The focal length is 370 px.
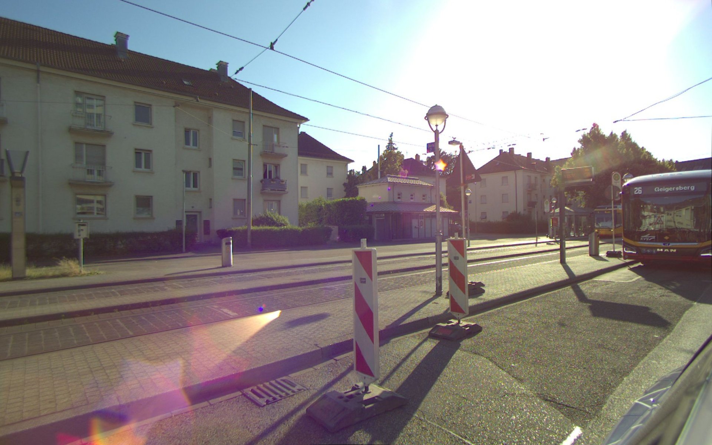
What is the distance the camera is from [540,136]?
16103 millimetres

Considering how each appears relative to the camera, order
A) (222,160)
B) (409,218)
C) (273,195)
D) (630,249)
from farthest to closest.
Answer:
1. (409,218)
2. (273,195)
3. (222,160)
4. (630,249)

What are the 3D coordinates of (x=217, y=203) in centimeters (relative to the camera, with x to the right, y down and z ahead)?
(-970, -102, 2673)

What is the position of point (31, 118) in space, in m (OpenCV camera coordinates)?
(-17.42, -5.26, 20.08)

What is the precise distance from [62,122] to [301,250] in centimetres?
1525

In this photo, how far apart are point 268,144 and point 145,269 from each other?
17783 millimetres

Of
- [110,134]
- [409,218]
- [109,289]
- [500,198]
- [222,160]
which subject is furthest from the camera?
[500,198]

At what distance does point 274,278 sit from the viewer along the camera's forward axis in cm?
1002

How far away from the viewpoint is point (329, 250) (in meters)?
21.3

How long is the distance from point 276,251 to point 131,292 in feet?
43.0

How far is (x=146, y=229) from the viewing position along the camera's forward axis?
77.6ft

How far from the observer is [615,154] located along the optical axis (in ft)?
159

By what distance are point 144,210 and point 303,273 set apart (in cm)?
1758

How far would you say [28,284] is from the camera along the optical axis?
9520 mm

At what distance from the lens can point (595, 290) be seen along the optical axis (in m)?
8.26

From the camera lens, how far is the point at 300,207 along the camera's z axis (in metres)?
37.4

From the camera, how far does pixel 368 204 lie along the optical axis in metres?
36.4

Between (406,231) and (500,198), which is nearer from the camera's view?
(406,231)

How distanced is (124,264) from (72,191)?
961 cm

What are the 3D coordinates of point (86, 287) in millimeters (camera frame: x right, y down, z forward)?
(-6954, 1765, 9684)

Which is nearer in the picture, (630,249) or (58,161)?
(630,249)

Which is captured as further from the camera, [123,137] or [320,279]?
[123,137]

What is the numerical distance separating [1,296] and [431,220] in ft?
107
